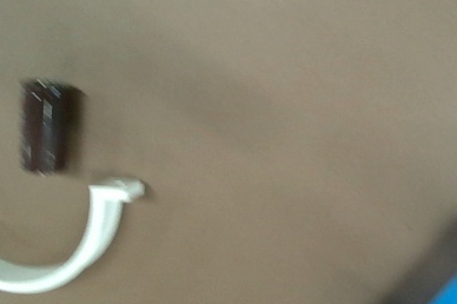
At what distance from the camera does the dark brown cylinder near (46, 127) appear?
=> 30.8 centimetres
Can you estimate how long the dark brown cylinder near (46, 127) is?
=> 6.3 centimetres
